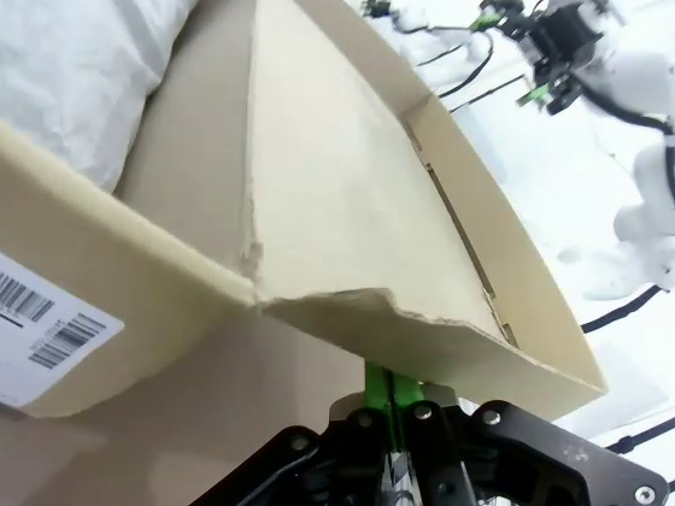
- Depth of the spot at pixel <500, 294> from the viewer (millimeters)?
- 289 millimeters
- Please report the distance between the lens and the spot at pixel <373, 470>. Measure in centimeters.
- 8.5 centimeters
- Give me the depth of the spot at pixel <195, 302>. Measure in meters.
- 0.092 meters
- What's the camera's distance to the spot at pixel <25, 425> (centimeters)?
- 13.6 centimeters
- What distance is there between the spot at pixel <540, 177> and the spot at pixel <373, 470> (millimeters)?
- 2481 millimeters
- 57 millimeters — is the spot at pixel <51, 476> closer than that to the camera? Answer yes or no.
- no
